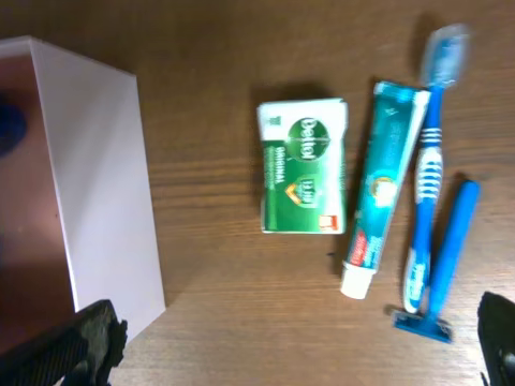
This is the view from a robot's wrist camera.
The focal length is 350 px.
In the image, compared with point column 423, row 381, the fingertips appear higher.
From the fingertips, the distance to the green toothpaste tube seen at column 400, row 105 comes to 183 mm.
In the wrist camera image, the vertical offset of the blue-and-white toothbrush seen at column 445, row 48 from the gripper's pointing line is 63 mm up.
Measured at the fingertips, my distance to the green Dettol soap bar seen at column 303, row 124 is 152 mm.
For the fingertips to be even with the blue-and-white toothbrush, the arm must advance 159 mm.
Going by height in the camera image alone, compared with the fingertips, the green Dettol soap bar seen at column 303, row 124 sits higher.
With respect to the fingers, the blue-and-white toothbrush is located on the right.
